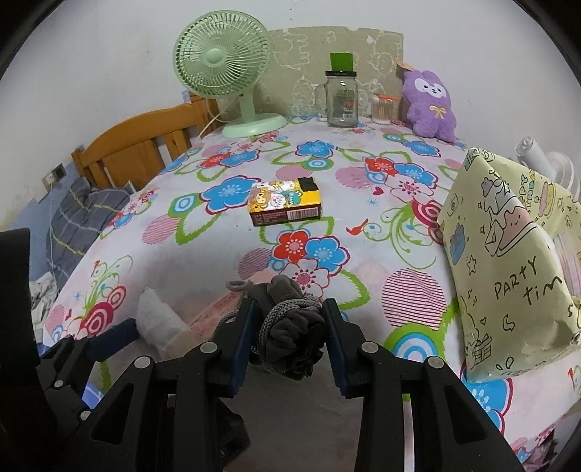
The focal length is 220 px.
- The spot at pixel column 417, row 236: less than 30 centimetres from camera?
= Yes.
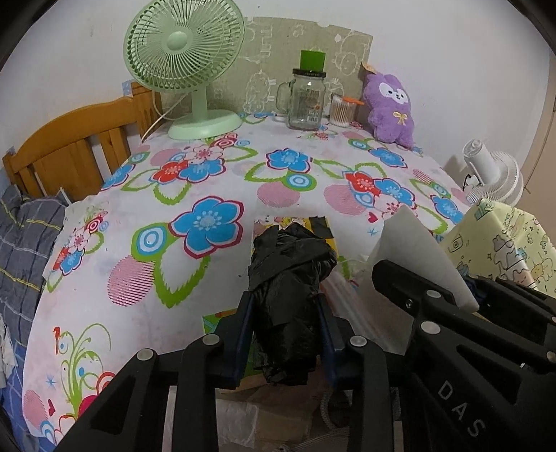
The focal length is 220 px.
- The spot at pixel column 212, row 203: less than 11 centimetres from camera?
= No.
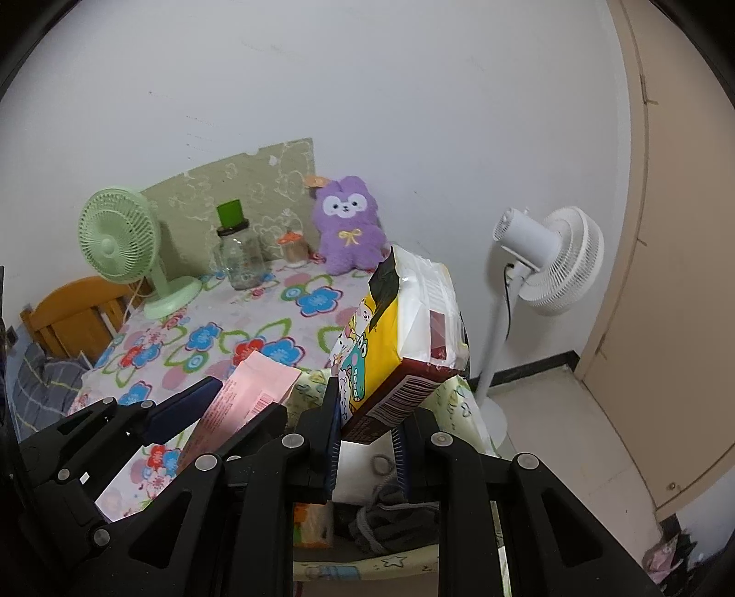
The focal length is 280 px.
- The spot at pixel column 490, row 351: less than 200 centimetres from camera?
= Yes.
